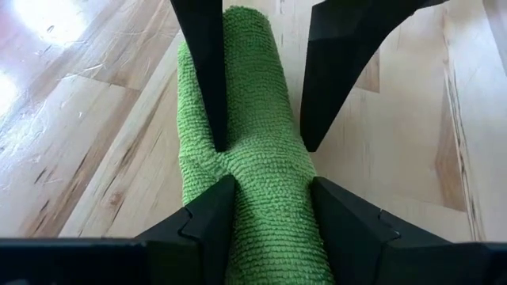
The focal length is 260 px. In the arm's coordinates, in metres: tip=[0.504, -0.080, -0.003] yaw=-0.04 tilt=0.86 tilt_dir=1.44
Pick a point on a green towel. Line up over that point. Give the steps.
Green towel: at (277, 252)
Where the gripper would land: (279, 189)
Error right in the picture ≈ -0.003 m
Error up in the picture ≈ -0.026 m
Picture right, in the arm's axes = (cos(yaw), sin(yaw)) = (cos(-0.04), sin(-0.04)) = (0.999, -0.040)
Picture up, in the arm's axes = (-sin(yaw), cos(yaw)) = (0.040, 0.999)
Move = error right * picture right + error up * picture up = -0.003 * (0.999, -0.040) + (-0.026) * (0.040, 0.999) = (-0.004, -0.026) m
Target = tip + move = (0.504, -0.080) + (-0.004, -0.026) = (0.500, -0.106) m
Length of the move = sqrt((-0.004)^2 + (-0.026)^2) = 0.026 m
Lined up before the move (within 0.02 m)? 0.026 >= 0.02, so no
